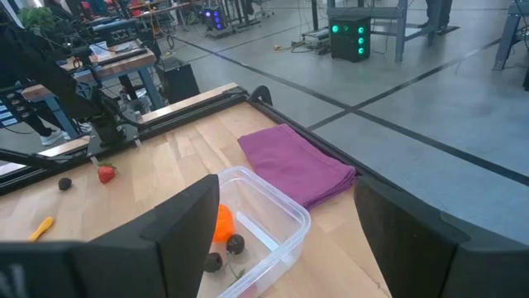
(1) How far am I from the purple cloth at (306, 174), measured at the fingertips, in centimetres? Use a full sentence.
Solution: The straight-line distance between the gripper tips and the purple cloth at (306, 174) is 33.9 centimetres.
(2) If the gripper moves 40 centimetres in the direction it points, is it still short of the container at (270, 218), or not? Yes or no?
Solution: no
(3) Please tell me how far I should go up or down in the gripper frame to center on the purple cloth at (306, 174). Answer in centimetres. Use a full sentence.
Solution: The TCP, moving up or down in the tool frame to center on the purple cloth at (306, 174), needs to go 14.2 centimetres down.
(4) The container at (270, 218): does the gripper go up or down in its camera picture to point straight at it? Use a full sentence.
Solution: Seen from the hand camera, aiming at the container at (270, 218) calls for a shift down.
